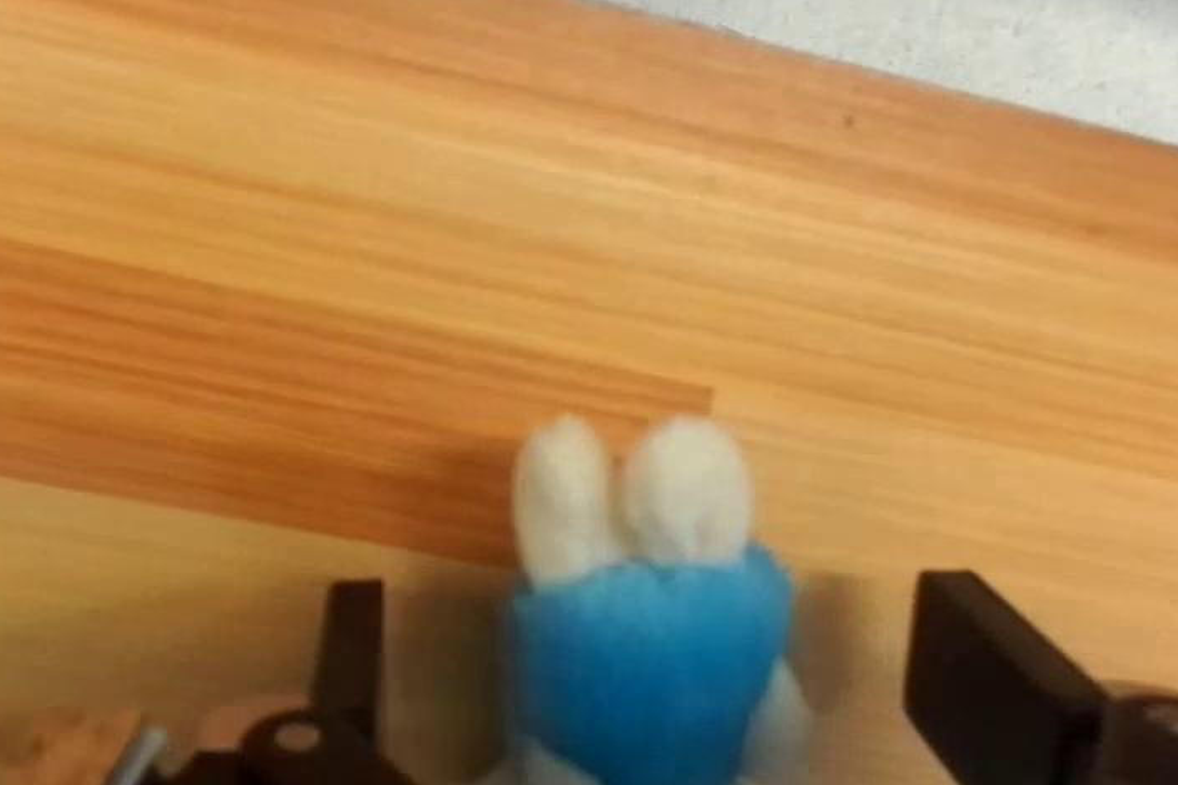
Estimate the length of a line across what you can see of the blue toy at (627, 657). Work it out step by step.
Real size ≈ 4.4 cm
Edge pixels: (508, 643), (795, 678)
Size in the image = √((795 - 508)² + (678 - 643)²) = 289 px
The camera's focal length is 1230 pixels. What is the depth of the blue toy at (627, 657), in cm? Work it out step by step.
Depth = focal length · real size / size in the image = 1230 · 4.4 / 289 = 18.7 cm
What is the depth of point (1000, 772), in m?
0.14
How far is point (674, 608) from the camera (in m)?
0.17
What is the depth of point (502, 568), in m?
0.19
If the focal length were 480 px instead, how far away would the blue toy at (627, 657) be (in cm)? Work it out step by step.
Depth = focal length · real size / size in the image = 480 · 4.4 / 289 = 7.3 cm
